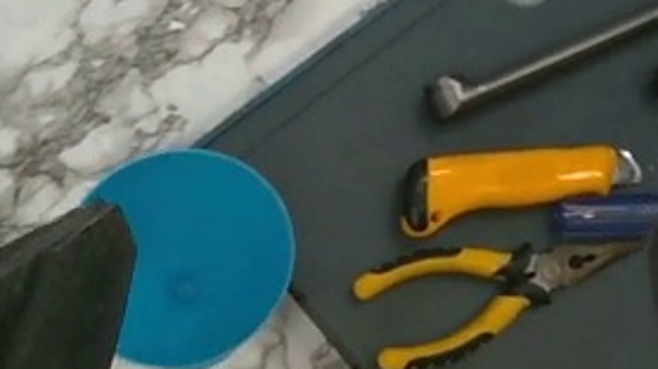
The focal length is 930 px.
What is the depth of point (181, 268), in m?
0.38
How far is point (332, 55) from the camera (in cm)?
51.1
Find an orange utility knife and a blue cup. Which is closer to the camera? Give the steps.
Orange utility knife: at (519, 178), depth ≈ 49.5 cm
Blue cup: at (214, 230), depth ≈ 38.0 cm
Compare the depths: 38.0 < 49.5
Closer to the camera: blue cup
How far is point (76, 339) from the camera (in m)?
0.13
